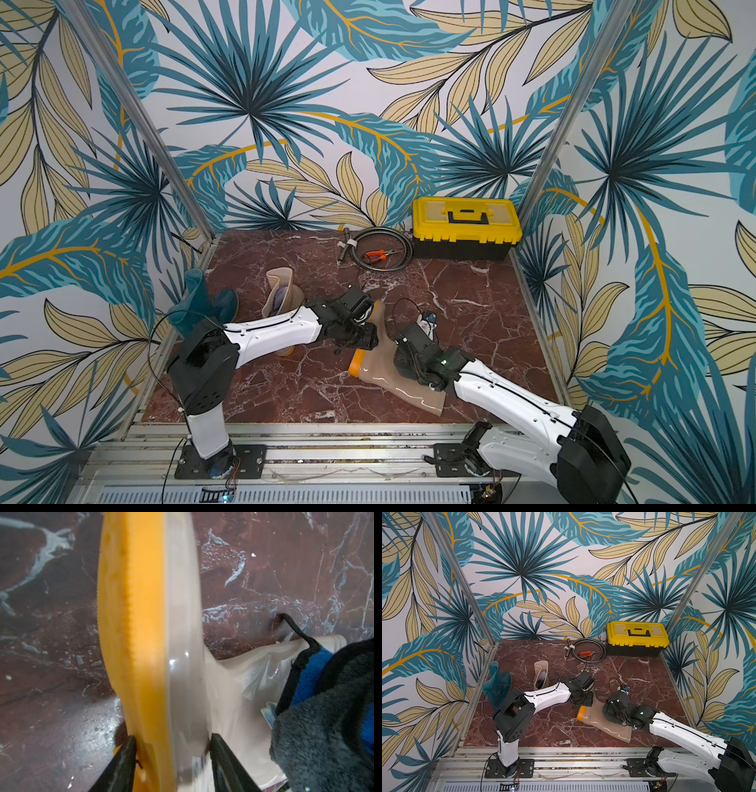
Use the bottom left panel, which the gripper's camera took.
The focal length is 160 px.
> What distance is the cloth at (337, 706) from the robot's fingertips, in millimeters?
approx. 102 mm
